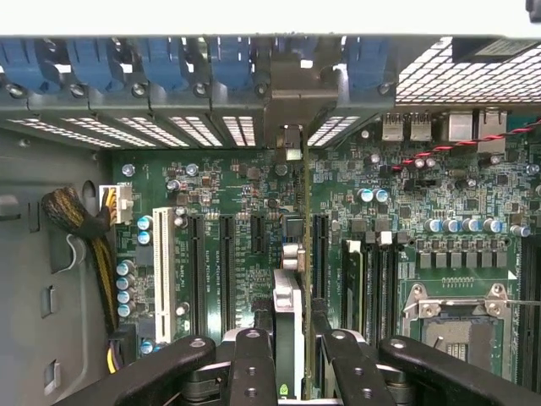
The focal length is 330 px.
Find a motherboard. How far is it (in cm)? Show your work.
Position in the image: (418, 232)
Opposite edges: (117, 233), (521, 257)
Span in the image = sqrt((521 - 117)**2 + (257 - 233)**2) = 405 px
Actual span ~ 27.3 cm
Distance = focal length * actual span / span in the image = 330 * 27.3 / 405 = 22.2 cm
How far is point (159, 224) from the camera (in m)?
0.208
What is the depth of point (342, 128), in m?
0.152
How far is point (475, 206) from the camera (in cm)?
22.3
